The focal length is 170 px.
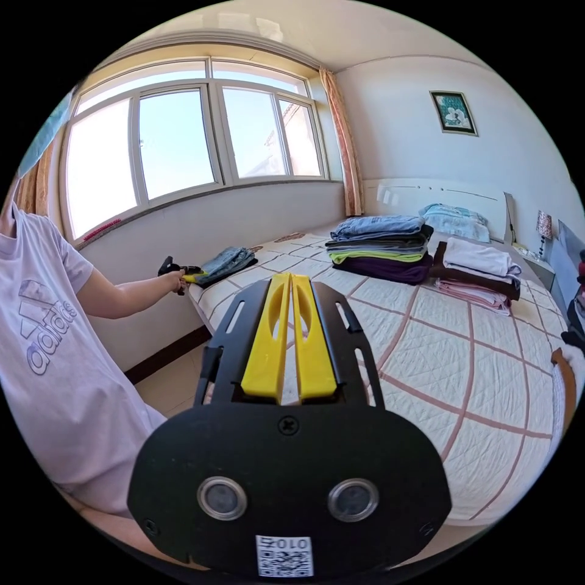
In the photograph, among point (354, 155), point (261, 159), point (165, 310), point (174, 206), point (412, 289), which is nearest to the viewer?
point (412, 289)

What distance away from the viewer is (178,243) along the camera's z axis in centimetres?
104.2

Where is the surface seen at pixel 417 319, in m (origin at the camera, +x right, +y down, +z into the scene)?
(0.336, 0.054, 0.386)

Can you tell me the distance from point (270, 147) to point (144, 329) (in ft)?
7.028

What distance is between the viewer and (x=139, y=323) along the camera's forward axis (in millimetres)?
1031

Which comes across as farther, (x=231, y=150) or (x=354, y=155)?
(x=354, y=155)

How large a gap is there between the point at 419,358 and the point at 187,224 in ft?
4.748

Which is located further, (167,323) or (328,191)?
(328,191)

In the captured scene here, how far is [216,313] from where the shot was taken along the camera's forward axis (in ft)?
2.076

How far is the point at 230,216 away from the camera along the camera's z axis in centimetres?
122.6

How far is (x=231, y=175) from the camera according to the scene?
4.148 ft

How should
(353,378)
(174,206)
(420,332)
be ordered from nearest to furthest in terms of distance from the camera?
1. (353,378)
2. (420,332)
3. (174,206)

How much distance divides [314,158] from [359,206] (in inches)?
36.04

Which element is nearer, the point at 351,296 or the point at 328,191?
the point at 351,296

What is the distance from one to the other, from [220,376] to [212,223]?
138.4cm

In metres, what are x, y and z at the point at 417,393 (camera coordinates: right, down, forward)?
(0.224, 0.170, 0.229)

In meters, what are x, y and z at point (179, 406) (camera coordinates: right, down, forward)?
(-0.805, 0.759, 0.908)

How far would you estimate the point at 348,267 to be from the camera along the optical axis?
2.291 feet

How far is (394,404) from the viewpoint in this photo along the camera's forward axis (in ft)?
0.746

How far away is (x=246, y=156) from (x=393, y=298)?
179.3 centimetres

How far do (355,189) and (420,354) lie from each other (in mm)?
2213

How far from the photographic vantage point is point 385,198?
1.867 metres

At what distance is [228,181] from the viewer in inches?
49.81
